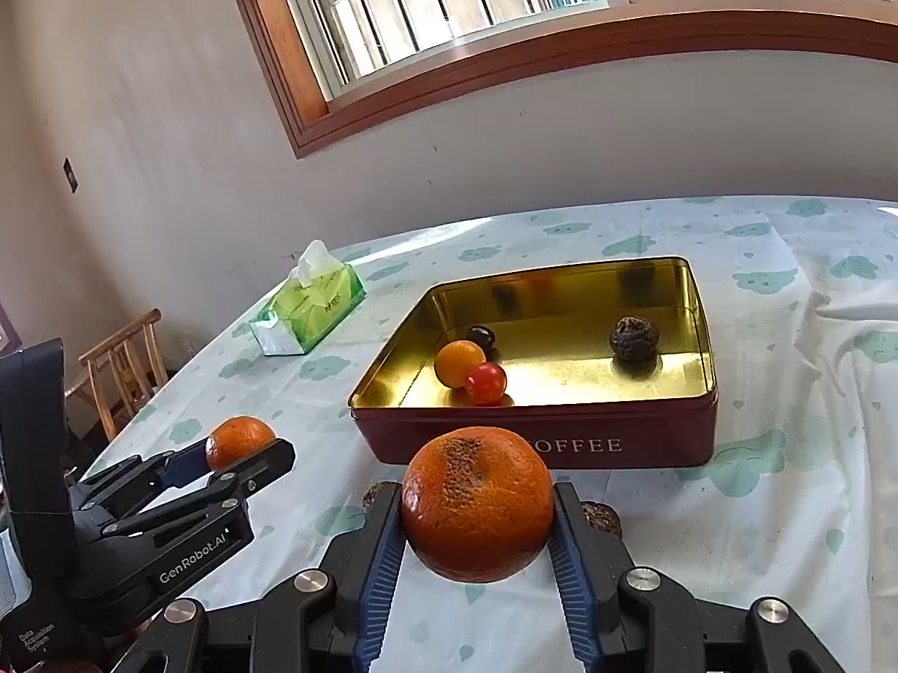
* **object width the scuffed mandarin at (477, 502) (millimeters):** 37
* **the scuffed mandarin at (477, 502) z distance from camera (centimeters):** 10
